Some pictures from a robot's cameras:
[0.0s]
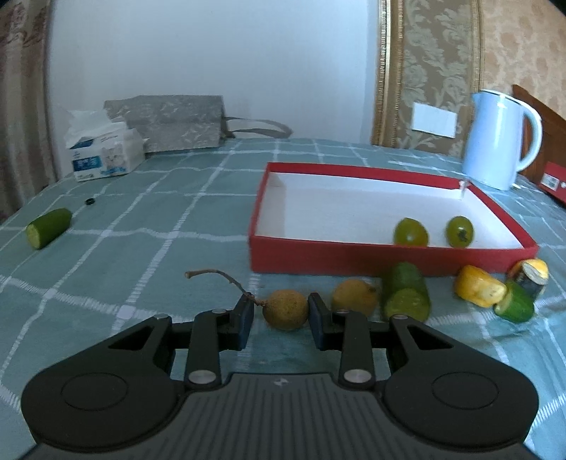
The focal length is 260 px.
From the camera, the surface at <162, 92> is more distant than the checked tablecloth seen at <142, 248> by 483 mm.
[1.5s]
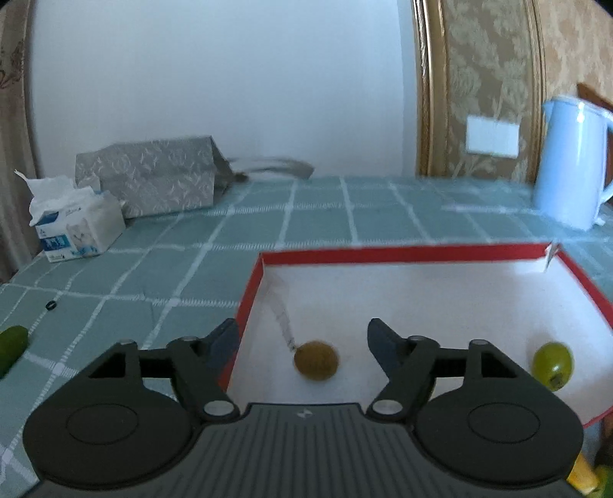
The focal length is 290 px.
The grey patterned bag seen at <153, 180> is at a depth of 420 mm.
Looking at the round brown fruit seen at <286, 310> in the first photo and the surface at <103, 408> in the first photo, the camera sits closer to the surface at <103, 408> in the first photo.
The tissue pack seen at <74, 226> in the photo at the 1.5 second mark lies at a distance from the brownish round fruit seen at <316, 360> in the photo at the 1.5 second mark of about 374 mm.
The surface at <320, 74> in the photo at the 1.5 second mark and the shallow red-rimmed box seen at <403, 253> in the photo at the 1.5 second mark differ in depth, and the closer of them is the shallow red-rimmed box seen at <403, 253> in the photo at the 1.5 second mark.
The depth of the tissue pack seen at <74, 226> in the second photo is 306 mm.
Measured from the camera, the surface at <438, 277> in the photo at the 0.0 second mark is 203 mm away.
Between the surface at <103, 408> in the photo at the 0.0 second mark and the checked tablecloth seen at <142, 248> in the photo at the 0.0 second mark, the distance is 213 mm.
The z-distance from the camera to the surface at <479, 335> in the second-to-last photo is 146 mm.
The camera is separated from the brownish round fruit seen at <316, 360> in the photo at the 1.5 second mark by 163 mm.
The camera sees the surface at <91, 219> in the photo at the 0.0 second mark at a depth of 275 mm.
